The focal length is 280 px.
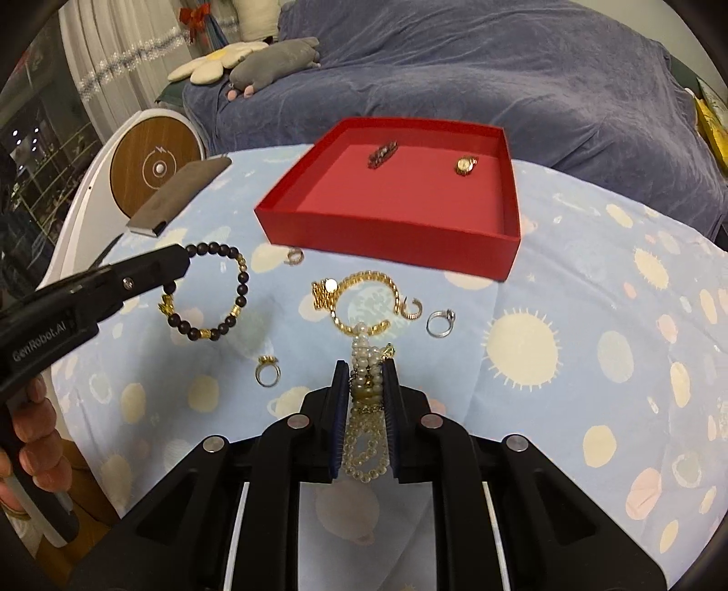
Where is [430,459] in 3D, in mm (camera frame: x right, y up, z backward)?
(18, -46, -67)

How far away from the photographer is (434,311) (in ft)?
0.708

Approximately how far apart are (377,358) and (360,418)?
30 mm

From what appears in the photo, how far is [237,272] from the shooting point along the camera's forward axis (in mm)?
275

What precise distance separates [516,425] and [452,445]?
126 millimetres

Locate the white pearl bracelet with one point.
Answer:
(365, 363)

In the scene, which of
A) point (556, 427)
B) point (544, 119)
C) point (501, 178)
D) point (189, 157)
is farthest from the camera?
point (189, 157)

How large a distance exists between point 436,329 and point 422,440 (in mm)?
140

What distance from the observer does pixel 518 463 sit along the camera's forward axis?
0.055m

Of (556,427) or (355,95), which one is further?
(355,95)

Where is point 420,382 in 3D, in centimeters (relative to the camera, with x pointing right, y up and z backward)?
(3.9, -6.0, -18.5)

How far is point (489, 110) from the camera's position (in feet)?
1.909

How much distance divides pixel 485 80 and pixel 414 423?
915mm

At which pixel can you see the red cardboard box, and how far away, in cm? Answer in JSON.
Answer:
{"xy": [396, 245], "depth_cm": 22.9}

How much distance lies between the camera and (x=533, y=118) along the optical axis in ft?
1.766

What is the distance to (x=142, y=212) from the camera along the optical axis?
39.5cm

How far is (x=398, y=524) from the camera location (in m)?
0.129

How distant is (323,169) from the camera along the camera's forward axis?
35.1cm

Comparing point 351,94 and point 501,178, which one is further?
point 351,94
